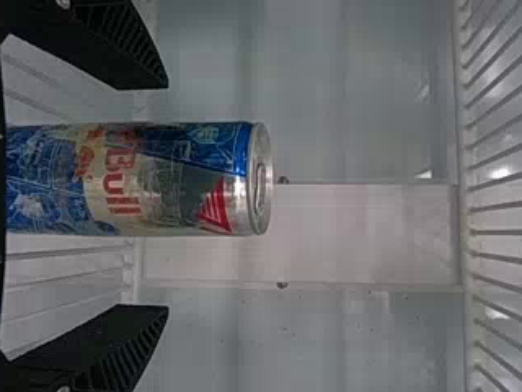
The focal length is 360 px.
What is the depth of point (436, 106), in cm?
30.8
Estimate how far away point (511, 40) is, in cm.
21.4
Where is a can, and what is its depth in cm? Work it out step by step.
Location: (128, 178)
Endpoints: (138, 123), (138, 236)
Size in pixels = 236 − 123 = 113 px
Real size ≈ 4.9 cm
Distance from the camera = focal length × real size / size in pixels = 360 × 4.9 / 113 = 15.6 cm
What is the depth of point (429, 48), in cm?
31.1
